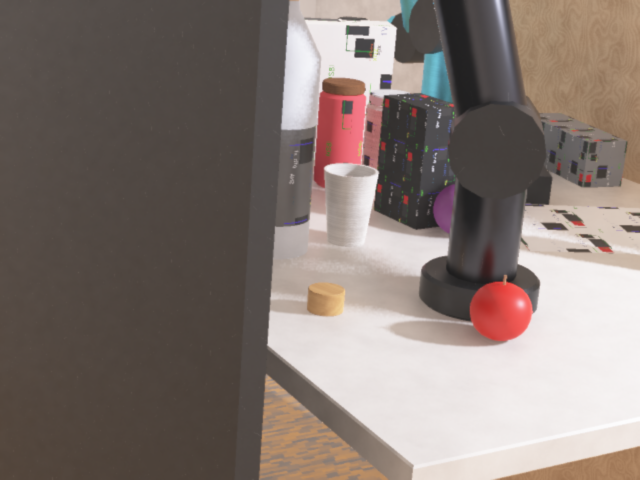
Which is farther from the spot the photo was taken from, point <415, 329> or the jar at <339, 124>? -> The jar at <339, 124>.
Say which is more distant from the camera: the box at <582, 152> or point <457, 173>. -> The box at <582, 152>.
How far is point <588, 246> located from point <457, 173>? -> Around 0.39 m.
Does point <525, 46> sit beyond the 0.98 m mark from the camera? (yes/no) -> Yes.
Check which of point <588, 246> and the cylinder at <325, 299> is farther from the camera. -> Point <588, 246>.
What is the depth value of point <30, 20>? -> Around 1.22 m.
I wonder if point <323, 117> is further away from the camera than point <445, 85>. (yes/no) -> No.
